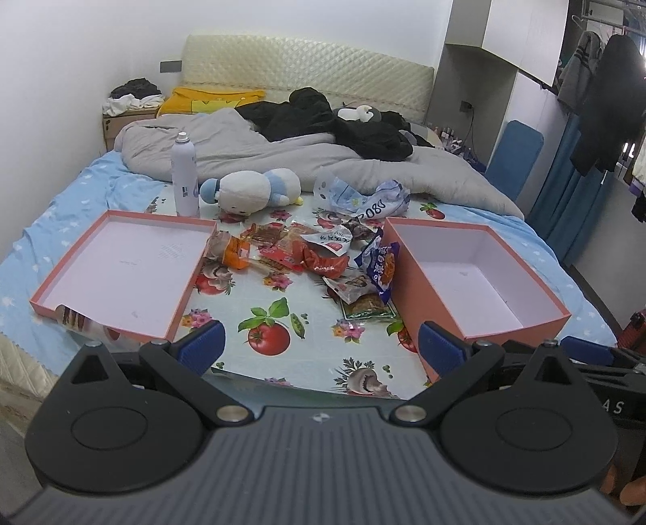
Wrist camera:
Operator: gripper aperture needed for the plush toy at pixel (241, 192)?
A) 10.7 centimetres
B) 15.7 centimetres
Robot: A) 10.7 centimetres
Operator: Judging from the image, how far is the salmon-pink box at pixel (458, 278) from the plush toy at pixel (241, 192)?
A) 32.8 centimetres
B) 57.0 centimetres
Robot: B) 57.0 centimetres
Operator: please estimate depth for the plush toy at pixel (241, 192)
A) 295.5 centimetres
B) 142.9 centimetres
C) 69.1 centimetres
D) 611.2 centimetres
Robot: C) 69.1 centimetres
